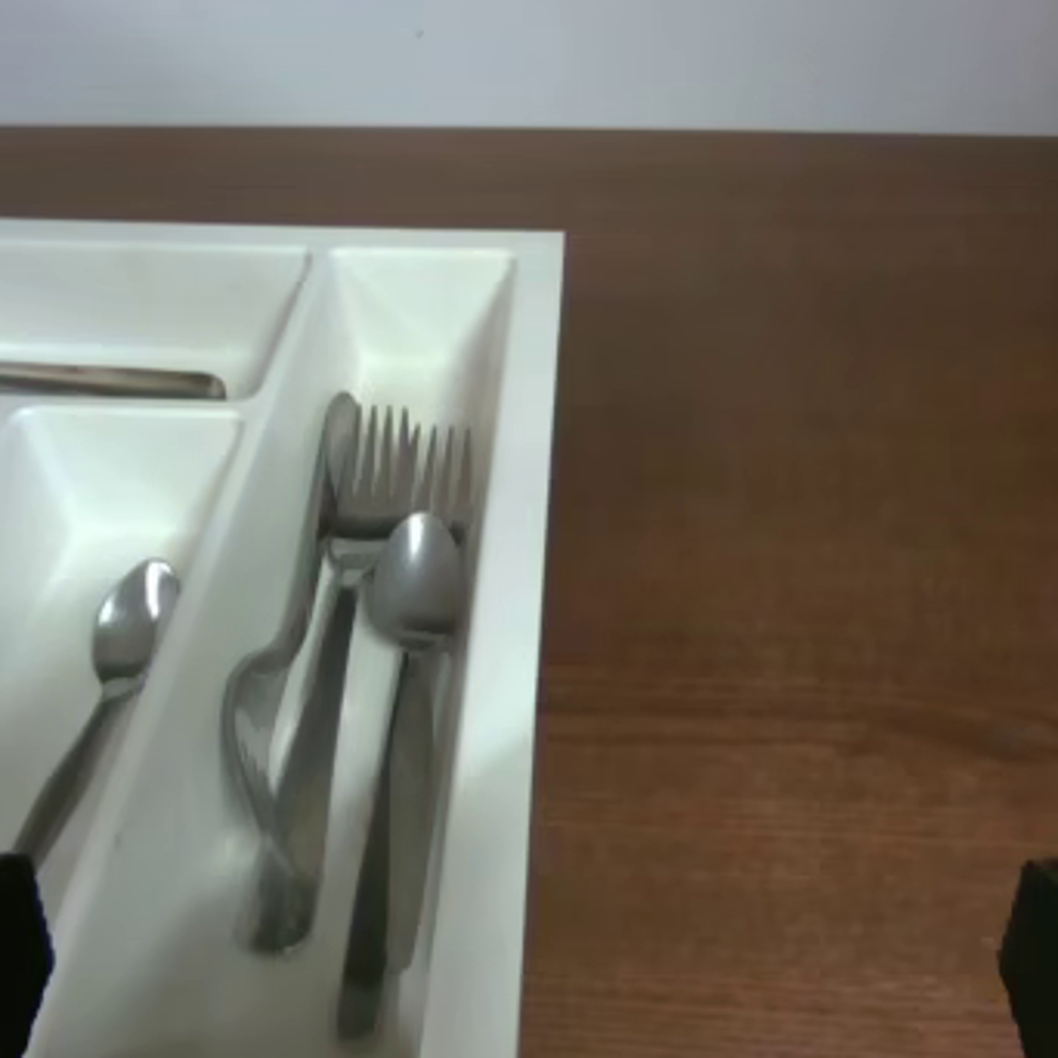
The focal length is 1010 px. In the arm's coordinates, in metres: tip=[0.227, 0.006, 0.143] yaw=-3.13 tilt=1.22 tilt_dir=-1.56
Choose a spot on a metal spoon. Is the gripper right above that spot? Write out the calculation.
Metal spoon: at (416, 586)
Where the gripper would land: below the image
Gap right in the image ≈ -0.031 m
Gap up in the image ≈ 0.165 m
Image right, in the arm's axes = (cos(yaw), sin(yaw)) = (cos(-3.13), sin(-3.13)) = (-1.000, -0.012)
Image up, in the arm's axes = (-sin(yaw), cos(yaw)) = (0.012, -1.000)
Move = gap right · image right + gap up · image up = -0.031 · (-1.000, -0.012) + 0.165 · (0.012, -1.000) = (0.033, -0.165) m
Target = tip + move = (0.227, 0.006) + (0.033, -0.165) = (0.260, -0.159) m
Distance to move = √(0.033² + (-0.165)²) = 0.168 m
Lined up (within 0.02 m)? 0.168 ≥ 0.02, so no
